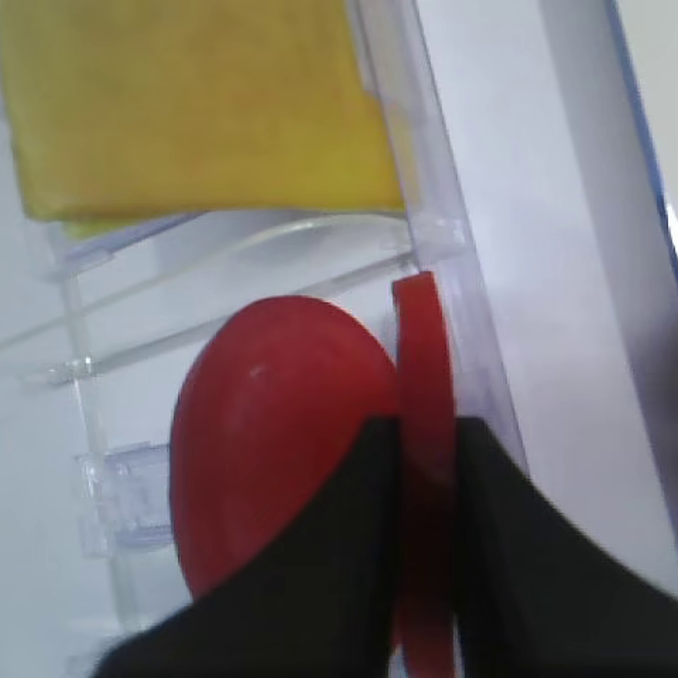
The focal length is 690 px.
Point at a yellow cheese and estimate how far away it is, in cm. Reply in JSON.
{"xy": [181, 99], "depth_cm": 15.2}
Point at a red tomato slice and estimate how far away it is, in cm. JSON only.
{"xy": [423, 341], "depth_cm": 10.8}
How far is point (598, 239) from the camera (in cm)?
17.0
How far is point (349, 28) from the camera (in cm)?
17.1
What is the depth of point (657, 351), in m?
0.16
